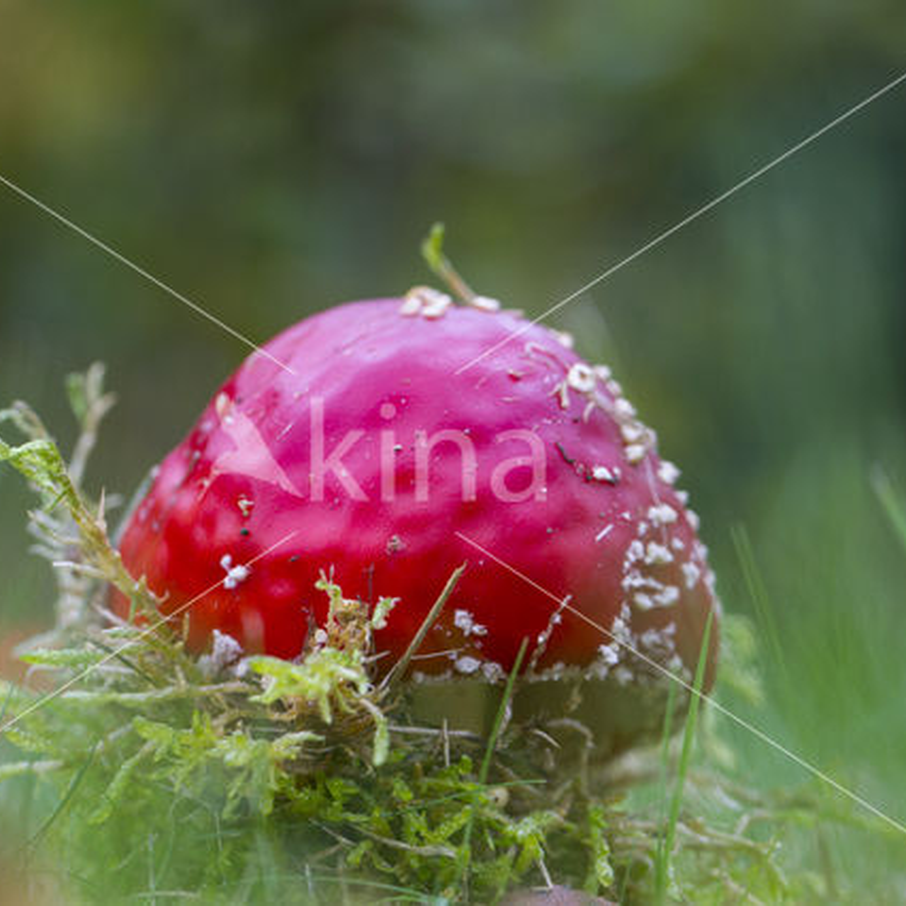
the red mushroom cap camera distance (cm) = 20.5
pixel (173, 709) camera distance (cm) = 21.1
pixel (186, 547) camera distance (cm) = 21.3
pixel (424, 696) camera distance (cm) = 20.8
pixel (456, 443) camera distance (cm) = 20.8
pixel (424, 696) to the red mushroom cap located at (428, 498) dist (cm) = 2.3
